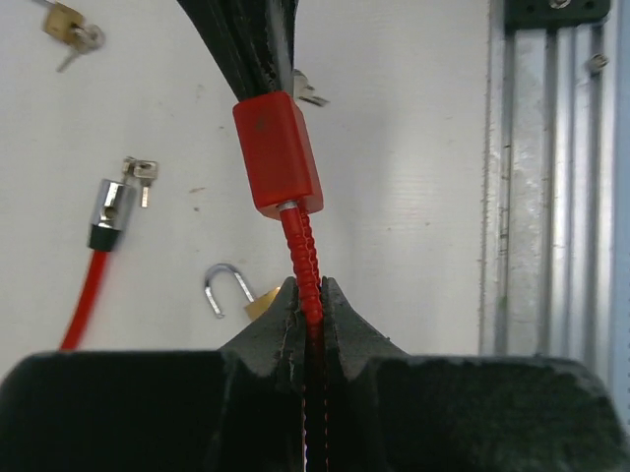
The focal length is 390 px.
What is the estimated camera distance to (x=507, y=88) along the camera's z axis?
0.294 meters

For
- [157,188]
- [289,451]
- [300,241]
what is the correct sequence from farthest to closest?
[157,188]
[300,241]
[289,451]

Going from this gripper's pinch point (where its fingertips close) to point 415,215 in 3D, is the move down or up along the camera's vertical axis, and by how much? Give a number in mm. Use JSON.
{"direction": "up", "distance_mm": 37}

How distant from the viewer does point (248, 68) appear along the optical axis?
0.340ft

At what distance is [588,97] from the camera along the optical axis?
0.927 feet

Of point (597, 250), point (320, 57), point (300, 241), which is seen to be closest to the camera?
point (300, 241)

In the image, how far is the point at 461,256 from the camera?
0.959 feet

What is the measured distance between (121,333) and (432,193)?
0.290 m

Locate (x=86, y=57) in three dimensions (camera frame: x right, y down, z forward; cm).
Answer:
(-21.2, -16.9, 35.3)

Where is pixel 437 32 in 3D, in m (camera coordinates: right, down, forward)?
(0.096, -0.163, 0.300)

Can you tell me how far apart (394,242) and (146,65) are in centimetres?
26.8

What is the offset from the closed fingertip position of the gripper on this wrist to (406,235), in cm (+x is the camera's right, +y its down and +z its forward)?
(7.0, -2.1, 15.0)

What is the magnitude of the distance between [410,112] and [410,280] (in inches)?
5.18

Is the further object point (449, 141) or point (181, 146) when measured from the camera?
point (181, 146)

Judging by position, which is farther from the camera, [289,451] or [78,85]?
[78,85]

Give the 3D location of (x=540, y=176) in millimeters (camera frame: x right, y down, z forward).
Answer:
(170, -48, 288)

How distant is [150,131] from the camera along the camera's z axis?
34.0 centimetres

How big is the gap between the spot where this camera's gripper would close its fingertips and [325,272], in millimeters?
160

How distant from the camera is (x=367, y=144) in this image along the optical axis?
1.007 ft

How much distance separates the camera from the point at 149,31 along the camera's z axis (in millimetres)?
343

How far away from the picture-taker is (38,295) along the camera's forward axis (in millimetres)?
353

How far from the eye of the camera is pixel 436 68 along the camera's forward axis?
0.300 m

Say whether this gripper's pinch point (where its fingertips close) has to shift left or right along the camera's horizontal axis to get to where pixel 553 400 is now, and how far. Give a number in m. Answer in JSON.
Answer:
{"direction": "right", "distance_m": 0.020}

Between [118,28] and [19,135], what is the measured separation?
0.139 metres

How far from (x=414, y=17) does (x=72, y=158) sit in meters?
0.323

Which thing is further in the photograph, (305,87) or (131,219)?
(131,219)

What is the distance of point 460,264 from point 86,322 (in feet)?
1.057
